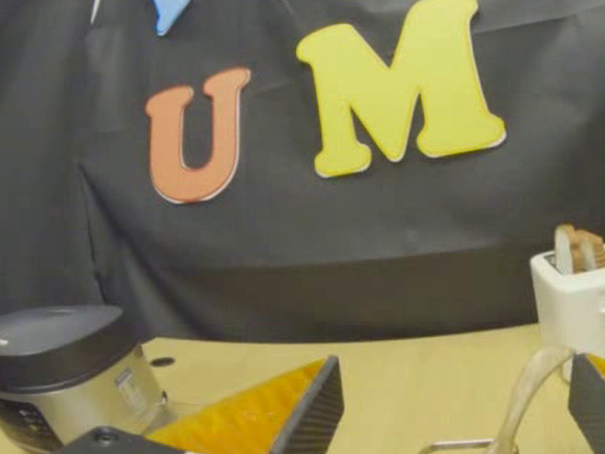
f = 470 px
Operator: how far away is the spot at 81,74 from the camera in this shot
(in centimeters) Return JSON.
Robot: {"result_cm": 123}
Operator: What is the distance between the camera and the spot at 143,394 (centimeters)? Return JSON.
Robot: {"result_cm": 50}
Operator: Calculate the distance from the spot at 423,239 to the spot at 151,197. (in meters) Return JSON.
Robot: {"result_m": 0.66}
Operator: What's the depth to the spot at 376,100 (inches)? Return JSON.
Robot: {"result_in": 30}
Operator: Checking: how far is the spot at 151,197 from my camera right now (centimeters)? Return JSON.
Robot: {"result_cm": 108}
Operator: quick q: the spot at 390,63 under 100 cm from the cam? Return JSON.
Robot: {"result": true}
